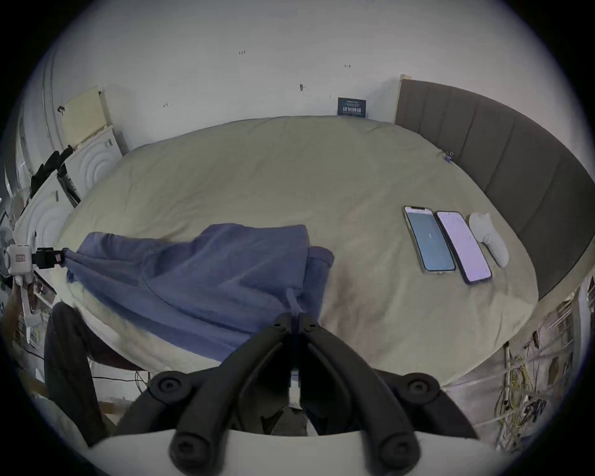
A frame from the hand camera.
The estimated depth of the surface at (412, 370) from the camera is 0.136 m.
Comparing how far the surface at (348, 114) and the surface at (151, 305) are from the camera, the farther is the surface at (348, 114).
The segment joining the surface at (325, 343) and the surface at (348, 114) has a length of 1.205 m.
The distance between the lens and the surface at (325, 343) is 0.073 m.
